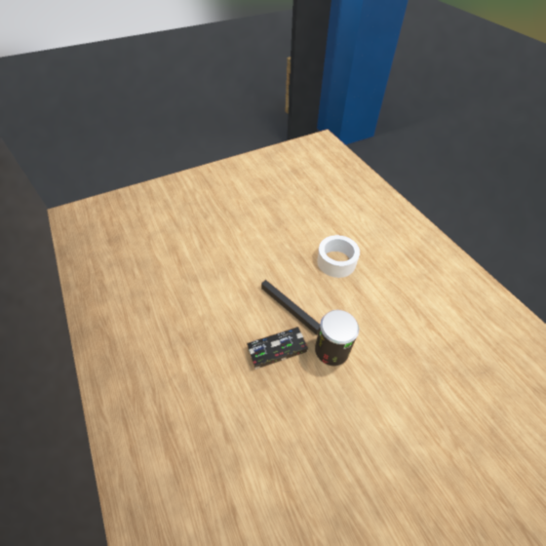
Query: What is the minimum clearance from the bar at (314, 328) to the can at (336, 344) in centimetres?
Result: 1.0
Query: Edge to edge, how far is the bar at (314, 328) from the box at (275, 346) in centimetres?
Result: 2.1
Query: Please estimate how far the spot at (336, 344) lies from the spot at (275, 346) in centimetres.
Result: 14.3
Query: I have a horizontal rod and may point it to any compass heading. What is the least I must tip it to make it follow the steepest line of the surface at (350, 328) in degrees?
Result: 0
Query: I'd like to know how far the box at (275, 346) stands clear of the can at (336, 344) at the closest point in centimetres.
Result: 1.6
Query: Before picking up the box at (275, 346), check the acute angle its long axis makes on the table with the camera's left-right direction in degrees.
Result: 20
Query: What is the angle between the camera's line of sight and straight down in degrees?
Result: 38
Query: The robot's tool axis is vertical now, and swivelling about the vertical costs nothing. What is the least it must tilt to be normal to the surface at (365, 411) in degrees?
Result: 0
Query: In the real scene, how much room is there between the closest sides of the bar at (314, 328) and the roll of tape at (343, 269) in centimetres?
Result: 13.1
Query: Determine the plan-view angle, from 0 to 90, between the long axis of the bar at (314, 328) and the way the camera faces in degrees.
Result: 45
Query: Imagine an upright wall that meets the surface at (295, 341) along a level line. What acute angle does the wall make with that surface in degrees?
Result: 90
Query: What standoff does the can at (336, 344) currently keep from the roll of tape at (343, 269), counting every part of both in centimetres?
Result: 16.2
